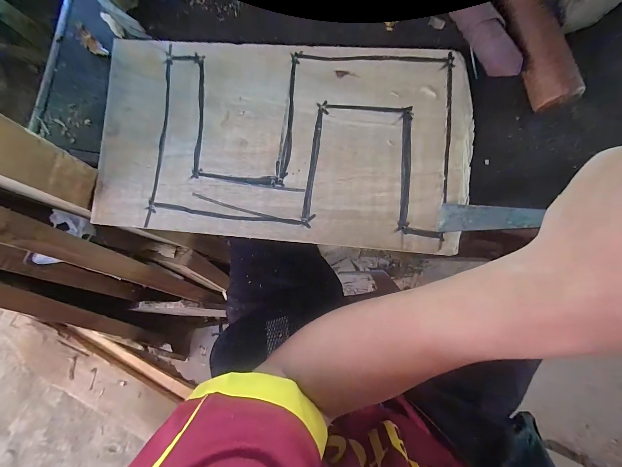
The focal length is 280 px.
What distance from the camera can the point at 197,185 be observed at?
9.84 inches

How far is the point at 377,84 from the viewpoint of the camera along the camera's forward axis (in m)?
0.24

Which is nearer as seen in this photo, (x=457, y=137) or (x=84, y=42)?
(x=457, y=137)

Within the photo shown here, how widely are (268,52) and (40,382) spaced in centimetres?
134.3

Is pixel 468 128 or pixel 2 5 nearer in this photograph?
pixel 468 128

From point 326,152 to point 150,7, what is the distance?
23.8 centimetres

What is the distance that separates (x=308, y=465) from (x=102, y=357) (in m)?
1.04

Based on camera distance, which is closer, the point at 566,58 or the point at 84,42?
the point at 566,58

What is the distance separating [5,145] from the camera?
186 millimetres

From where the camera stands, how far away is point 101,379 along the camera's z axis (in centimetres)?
91.3

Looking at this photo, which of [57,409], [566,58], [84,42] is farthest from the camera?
[57,409]

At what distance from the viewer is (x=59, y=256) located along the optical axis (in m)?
0.38

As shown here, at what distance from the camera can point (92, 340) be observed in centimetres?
90.7

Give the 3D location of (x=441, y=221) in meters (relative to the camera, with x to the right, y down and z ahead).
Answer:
(0.107, -0.010, 0.228)

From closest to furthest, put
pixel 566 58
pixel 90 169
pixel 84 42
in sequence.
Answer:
pixel 566 58 < pixel 90 169 < pixel 84 42

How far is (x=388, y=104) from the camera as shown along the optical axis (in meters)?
0.24

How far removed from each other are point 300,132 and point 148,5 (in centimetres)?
21.2

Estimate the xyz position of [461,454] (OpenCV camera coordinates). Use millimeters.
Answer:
(182, 266, 333)

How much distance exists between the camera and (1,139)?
0.604 feet

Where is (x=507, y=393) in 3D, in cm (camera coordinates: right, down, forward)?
(26.8, 21.7, 37.7)

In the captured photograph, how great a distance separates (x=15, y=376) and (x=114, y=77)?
133.3 cm

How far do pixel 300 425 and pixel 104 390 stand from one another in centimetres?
105.8

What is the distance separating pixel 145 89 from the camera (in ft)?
0.85
